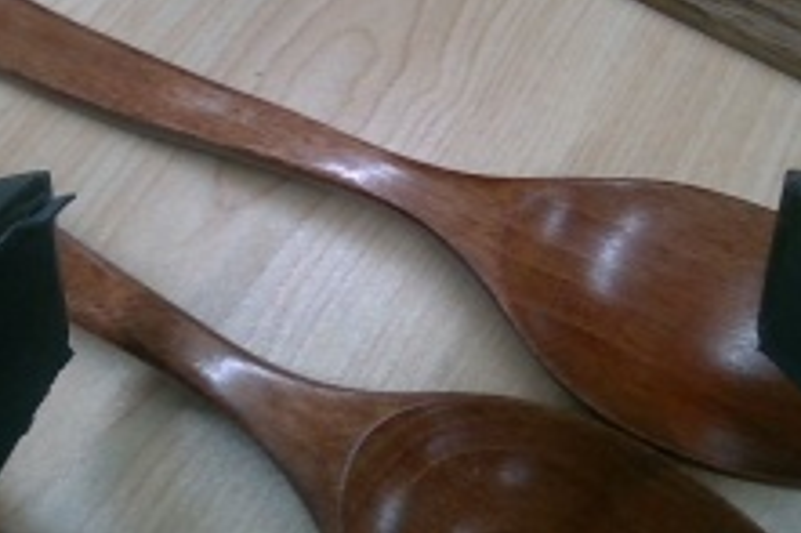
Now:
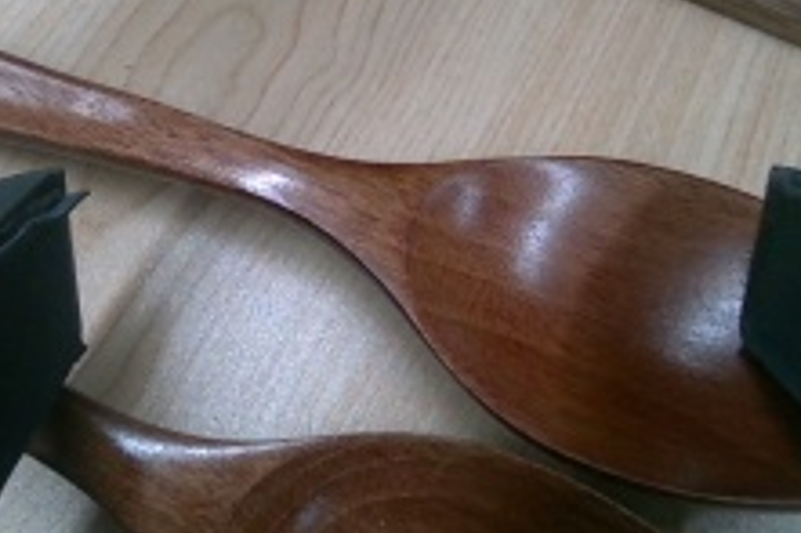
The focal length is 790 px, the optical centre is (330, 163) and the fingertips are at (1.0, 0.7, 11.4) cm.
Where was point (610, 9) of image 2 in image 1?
[680, 57]
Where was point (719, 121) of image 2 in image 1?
[771, 161]
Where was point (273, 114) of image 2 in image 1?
[385, 124]
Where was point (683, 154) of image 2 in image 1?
[739, 186]
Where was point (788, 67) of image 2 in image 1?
out of view
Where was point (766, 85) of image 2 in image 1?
out of view
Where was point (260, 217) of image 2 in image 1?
[372, 212]
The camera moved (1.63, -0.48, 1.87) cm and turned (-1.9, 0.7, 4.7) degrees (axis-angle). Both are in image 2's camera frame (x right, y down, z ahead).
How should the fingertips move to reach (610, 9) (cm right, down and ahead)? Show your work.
Same point in image 1: (680, 57)
Lens distortion: small
Corrected for the turn = (680, 57) rotated by (1.9, -0.7, -4.7) degrees = (660, 3)
Parallax in x = 660 - 610 = 50 px
Pixels from centre = 660 - 330 = 330 px
Depth = (focal length * move right - pixels from centre * move ahead) / parallax = (790 * 1.63 - 330 * 1.87) / 50 = (1287.7 - 617.1) / 50 = 670.6 / 50 = 13.4 cm
Right of the camera = (x - centre x) * depth / focal length = (610 - 330) * 13.4 / 790 = 4.7 cm
Down from the camera = (y - centre y) * depth / focal length = (9 - 163) * 13.4 / 790 = -2.6 cm
From the fingertips = (right, down, depth) - fingertips = (4.7, -2.6, 13.4) - (1.0, 0.7, 11.4) = (3.7, -3.3, 2.0) cm
Between the fingers? no
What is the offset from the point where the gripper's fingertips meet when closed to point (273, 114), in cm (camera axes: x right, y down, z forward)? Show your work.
Same point in image 1: (385, 124)
Lens distortion: small
Corrected for the turn = (385, 124) rotated by (1.9, -0.7, -4.7) degrees = (371, 94)
Parallax in x = 371 - 273 = 98 px
Pixels from centre = 371 - 330 = 41 px
Depth = (focal length * move right - pixels from centre * move ahead) / parallax = (790 * 1.63 - 41 * 1.87) / 98 = (1287.7 - 76.67) / 98 = 1211.03 / 98 = 12.4 cm
Right of the camera = (x - centre x) * depth / focal length = (273 - 330) * 12.4 / 790 = -0.9 cm
Down from the camera = (y - centre y) * depth / focal length = (114 - 163) * 12.4 / 790 = -0.8 cm
From the fingertips = (right, down, depth) - fingertips = (-0.9, -0.8, 12.4) - (1.0, 0.7, 11.4) = (-1.9, -1.5, 1.0) cm
Between the fingers? maybe
